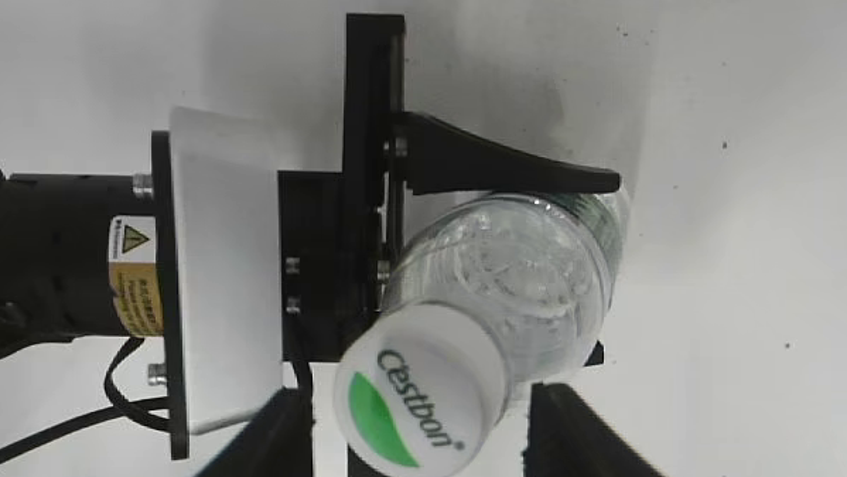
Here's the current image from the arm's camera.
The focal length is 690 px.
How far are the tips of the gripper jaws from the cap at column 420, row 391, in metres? 0.008 metres
